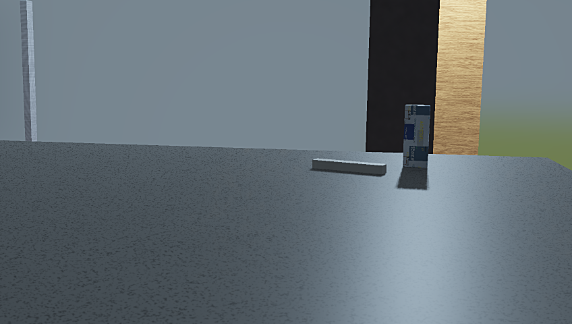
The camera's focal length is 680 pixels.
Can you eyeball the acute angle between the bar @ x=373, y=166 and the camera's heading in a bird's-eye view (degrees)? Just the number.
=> 63
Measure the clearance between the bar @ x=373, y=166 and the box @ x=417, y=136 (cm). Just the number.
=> 4.9
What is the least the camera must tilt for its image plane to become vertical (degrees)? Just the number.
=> 8
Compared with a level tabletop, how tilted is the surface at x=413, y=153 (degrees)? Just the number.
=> 90
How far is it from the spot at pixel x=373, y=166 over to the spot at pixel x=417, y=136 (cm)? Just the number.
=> 7.7
